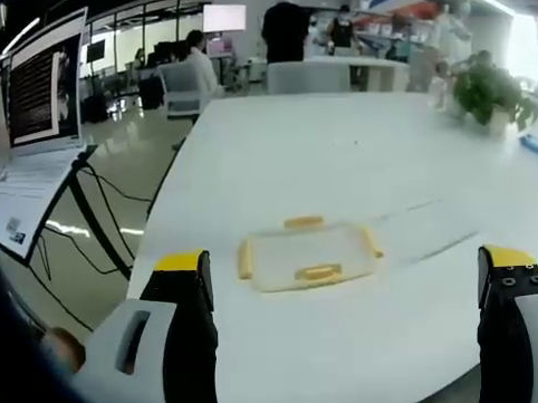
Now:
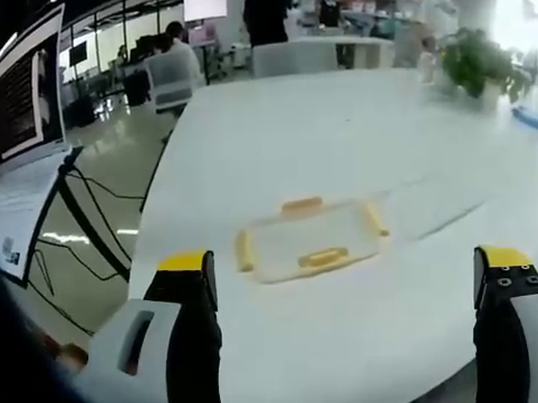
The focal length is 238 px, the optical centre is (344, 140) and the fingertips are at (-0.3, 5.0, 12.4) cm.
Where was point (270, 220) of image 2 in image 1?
[272, 233]
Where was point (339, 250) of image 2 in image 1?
[334, 267]
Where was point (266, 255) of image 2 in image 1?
[264, 265]
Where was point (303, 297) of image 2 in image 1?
[297, 308]
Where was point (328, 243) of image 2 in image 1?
[325, 260]
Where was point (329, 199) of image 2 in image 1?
[330, 218]
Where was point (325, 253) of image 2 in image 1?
[320, 269]
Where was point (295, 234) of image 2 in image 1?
[294, 248]
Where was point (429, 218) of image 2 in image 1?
[427, 242]
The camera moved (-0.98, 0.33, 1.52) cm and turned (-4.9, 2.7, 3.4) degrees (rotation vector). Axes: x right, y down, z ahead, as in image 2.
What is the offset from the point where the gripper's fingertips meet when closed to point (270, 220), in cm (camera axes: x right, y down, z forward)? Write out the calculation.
In image 1: (272, 233)
Lens distortion: small
Without the rotation = (272, 233) rotated by (4.9, -2.7, -3.4) degrees = (267, 216)
Disparity in y = 216 - 220 = -4 px, too small to triangulate
Estimated depth ≈ 33.0 cm
Right of the camera ≈ -11.1 cm
Down from the camera ≈ 12.0 cm
Offset = (right, down, depth) - fingertips = (-11.1, 12.0, 33.0) - (-0.3, 5.0, 12.4) = (-10.8, 7.0, 20.6) cm
If I closed now, would that point be between the fingertips? no
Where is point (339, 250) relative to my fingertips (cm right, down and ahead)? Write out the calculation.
In image 1: (334, 267)
Lens distortion: too large to triangulate
Estimated depth ≈ 26.3 cm
Right of the camera ≈ -0.5 cm
Down from the camera ≈ 13.2 cm
Offset = (right, down, depth) - fingertips = (-0.5, 13.2, 26.3) - (-0.3, 5.0, 12.4) = (-0.2, 8.2, 13.9) cm
If I closed now, would that point be between the fingertips? no
